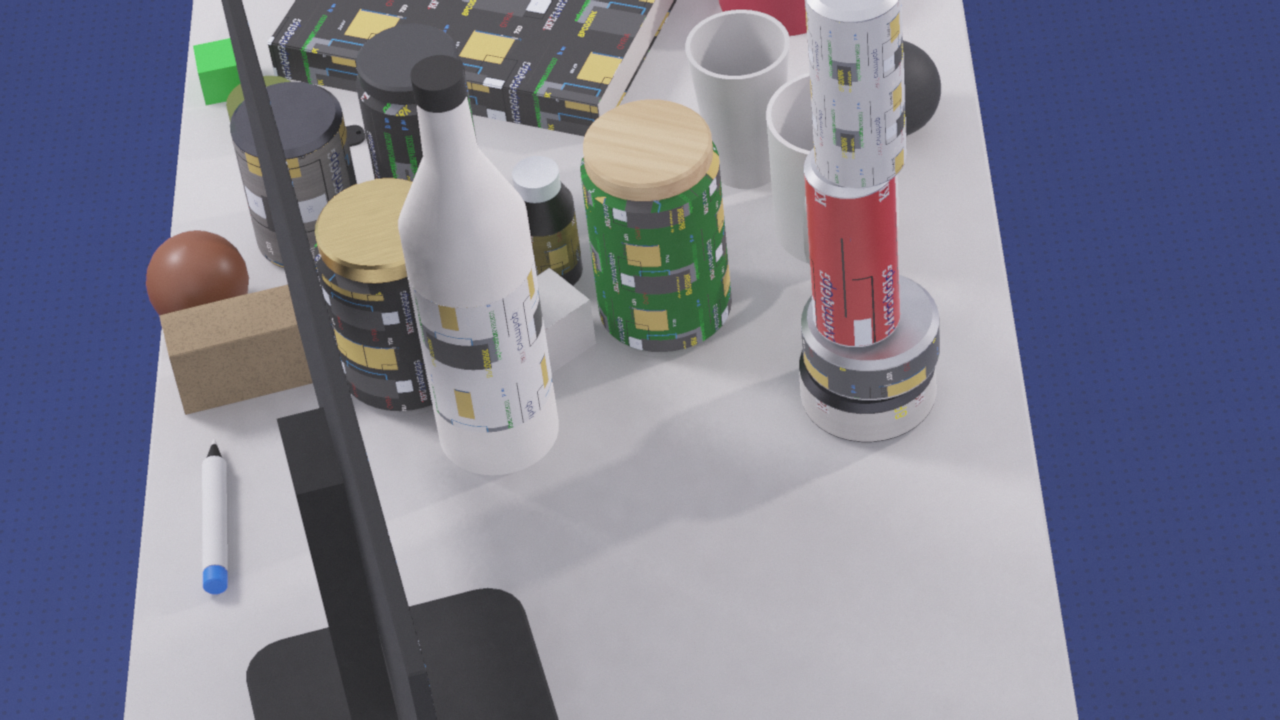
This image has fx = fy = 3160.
- the spot at pixel (x=165, y=77) depth: 3.5 m.
- camera range to the can seen at (x=852, y=259): 1.9 m.
- depth reading for the cup seen at (x=738, y=88): 2.0 m.
- the bottle seen at (x=549, y=217) depth estimate: 2.0 m.
- camera range to the ball seen at (x=195, y=272): 2.0 m.
- the spot at pixel (x=907, y=583) distance from viewpoint: 1.9 m.
